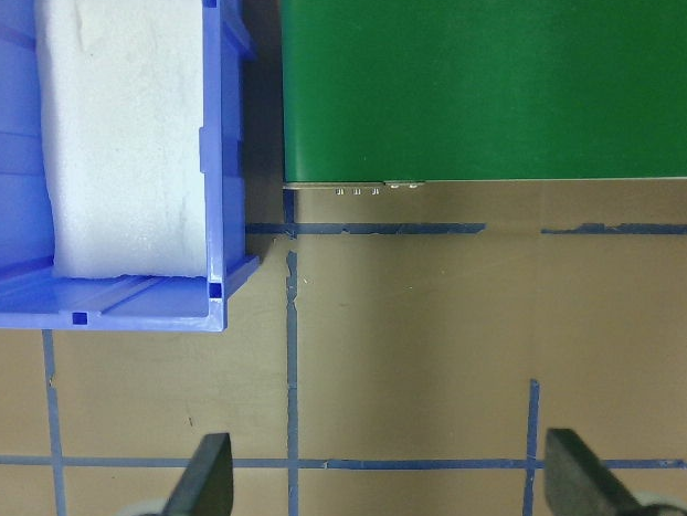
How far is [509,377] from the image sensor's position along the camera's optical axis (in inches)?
19.87

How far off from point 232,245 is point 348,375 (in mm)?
179

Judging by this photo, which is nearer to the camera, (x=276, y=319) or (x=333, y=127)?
(x=333, y=127)

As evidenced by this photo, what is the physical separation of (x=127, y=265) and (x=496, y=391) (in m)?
0.37

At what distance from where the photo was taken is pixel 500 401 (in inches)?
20.01

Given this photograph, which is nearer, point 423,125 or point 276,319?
point 423,125

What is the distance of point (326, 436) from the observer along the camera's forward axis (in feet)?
1.69

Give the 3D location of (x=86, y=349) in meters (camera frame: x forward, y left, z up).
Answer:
(0.502, 0.252, -0.090)

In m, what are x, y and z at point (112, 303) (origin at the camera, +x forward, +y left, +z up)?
(0.382, 0.172, -0.034)

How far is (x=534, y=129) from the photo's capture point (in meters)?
0.40

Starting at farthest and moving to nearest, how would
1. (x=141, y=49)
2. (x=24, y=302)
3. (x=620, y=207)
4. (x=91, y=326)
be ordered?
(x=620, y=207) > (x=141, y=49) > (x=24, y=302) > (x=91, y=326)

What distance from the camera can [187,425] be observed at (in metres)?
0.51

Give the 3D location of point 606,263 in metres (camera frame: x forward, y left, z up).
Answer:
(0.489, -0.252, -0.005)

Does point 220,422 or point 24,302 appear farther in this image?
point 220,422

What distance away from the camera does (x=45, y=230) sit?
454 mm

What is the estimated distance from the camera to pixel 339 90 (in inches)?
15.69

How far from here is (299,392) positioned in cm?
50.7

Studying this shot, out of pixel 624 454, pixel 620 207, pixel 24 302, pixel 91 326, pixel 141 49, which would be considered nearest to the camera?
pixel 91 326

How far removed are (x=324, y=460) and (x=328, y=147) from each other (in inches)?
12.31

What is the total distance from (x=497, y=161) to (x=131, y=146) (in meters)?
0.31

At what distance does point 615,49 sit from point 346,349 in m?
0.34

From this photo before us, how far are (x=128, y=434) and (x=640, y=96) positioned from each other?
0.55 meters

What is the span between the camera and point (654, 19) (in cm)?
39.2
